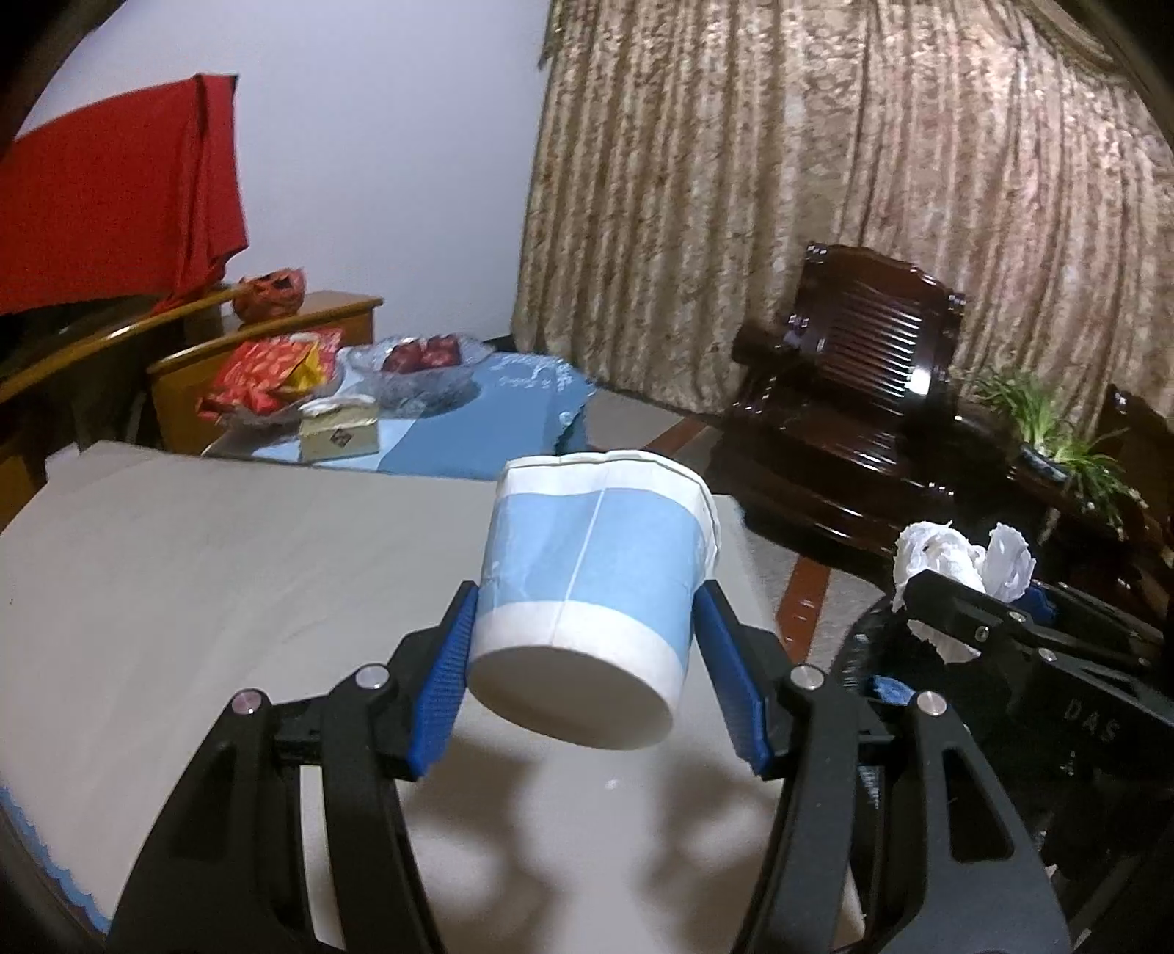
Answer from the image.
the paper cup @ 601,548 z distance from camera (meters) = 0.106
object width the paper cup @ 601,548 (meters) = 0.052
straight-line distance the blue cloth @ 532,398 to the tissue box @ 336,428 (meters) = 0.374
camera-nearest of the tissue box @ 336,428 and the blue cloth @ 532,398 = tissue box
